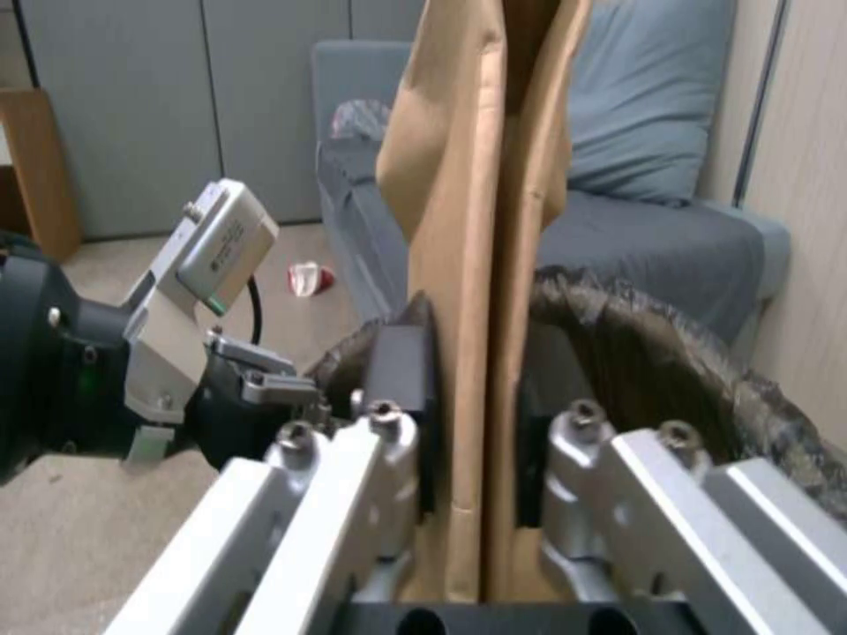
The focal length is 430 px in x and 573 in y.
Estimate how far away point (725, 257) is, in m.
0.72
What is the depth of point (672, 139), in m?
0.85
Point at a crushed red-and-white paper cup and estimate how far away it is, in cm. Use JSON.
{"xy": [310, 279], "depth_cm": 126.8}
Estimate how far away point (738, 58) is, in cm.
85.0
